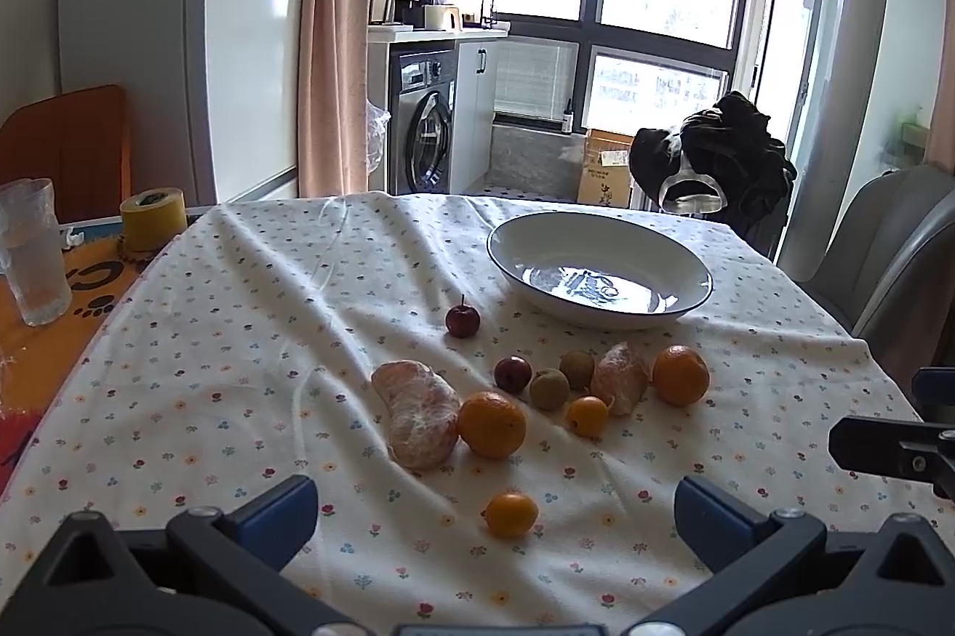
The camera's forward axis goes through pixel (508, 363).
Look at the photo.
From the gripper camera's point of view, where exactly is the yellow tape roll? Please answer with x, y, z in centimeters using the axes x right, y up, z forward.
(-38.0, 14.9, 49.1)
